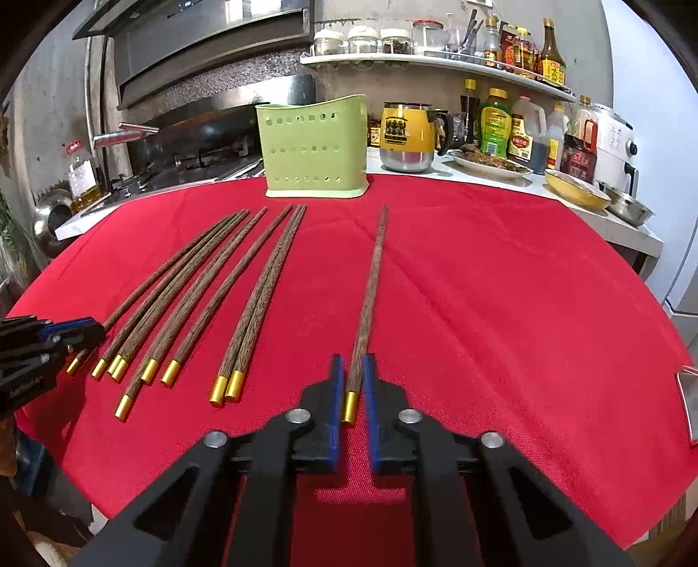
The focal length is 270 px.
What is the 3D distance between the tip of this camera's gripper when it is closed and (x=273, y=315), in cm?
6.8

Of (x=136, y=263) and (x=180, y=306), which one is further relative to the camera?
(x=136, y=263)

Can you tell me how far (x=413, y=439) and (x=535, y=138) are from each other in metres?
0.859

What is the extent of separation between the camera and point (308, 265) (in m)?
0.209

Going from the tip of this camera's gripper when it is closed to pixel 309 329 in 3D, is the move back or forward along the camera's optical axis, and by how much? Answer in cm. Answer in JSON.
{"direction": "forward", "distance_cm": 2.6}

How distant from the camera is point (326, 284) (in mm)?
188

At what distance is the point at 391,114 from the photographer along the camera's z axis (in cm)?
38.6

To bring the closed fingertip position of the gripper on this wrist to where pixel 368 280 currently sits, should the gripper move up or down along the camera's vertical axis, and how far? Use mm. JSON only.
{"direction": "up", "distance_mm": 49}

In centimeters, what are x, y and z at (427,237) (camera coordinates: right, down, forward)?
(7.0, -5.7, 24.1)

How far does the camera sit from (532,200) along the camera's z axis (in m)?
0.353

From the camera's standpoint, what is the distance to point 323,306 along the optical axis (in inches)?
6.74

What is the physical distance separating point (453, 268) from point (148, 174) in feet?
3.404

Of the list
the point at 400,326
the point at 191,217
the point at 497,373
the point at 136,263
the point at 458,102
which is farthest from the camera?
the point at 458,102

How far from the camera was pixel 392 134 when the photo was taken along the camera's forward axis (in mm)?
403

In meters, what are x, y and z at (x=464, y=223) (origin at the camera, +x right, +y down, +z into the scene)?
(0.123, -0.082, 0.269)

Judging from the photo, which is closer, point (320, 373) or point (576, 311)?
point (320, 373)

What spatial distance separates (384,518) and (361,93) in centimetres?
90.7

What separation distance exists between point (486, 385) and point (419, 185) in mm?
327

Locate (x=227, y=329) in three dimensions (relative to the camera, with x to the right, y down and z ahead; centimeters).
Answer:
(-7.8, 2.0, 15.6)

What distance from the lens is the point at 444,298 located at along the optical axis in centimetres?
17.5

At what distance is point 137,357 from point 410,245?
0.765 ft

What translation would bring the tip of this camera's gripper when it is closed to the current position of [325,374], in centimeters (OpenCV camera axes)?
(-1.5, 0.2, 0.3)

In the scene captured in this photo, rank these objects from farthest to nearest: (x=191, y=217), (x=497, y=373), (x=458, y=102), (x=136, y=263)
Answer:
1. (x=458, y=102)
2. (x=191, y=217)
3. (x=136, y=263)
4. (x=497, y=373)

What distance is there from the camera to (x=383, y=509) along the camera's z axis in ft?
0.263

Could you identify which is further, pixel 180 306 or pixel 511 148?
pixel 511 148

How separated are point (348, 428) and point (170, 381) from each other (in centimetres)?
10.1

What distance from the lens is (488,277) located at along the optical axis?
7.55 inches
